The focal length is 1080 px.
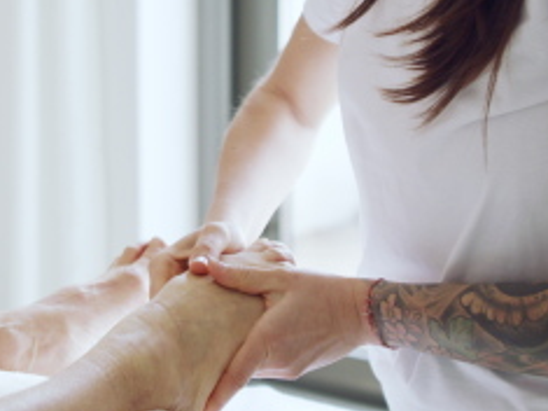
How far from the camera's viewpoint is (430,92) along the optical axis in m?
1.03

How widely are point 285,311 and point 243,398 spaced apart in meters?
0.48

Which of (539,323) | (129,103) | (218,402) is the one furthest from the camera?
(129,103)

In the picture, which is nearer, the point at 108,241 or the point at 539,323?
the point at 539,323

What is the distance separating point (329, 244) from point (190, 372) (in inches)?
43.2

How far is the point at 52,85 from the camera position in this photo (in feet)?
6.28

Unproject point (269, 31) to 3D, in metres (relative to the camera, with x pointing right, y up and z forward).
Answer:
(-0.01, 0.32, 1.97)

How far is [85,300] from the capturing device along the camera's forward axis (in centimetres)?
136

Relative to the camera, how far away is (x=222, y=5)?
6.45 ft

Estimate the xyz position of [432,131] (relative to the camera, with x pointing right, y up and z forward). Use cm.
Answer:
(15, 7, 106)

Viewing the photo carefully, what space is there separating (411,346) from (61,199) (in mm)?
1036

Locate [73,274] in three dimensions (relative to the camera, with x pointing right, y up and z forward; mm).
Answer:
(-363, -126, 1945)

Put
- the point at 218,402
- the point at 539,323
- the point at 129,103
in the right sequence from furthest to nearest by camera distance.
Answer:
the point at 129,103 > the point at 218,402 > the point at 539,323

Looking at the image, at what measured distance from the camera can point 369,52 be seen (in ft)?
3.70

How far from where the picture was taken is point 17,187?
1946mm

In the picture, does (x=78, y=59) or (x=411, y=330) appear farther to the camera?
(x=78, y=59)

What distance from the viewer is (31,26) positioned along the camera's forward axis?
191cm

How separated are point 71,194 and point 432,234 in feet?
3.18

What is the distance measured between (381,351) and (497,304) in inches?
8.5

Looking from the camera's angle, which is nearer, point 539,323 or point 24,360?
point 539,323

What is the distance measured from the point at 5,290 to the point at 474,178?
47.0 inches

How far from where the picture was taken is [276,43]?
6.48ft

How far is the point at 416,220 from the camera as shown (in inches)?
43.6
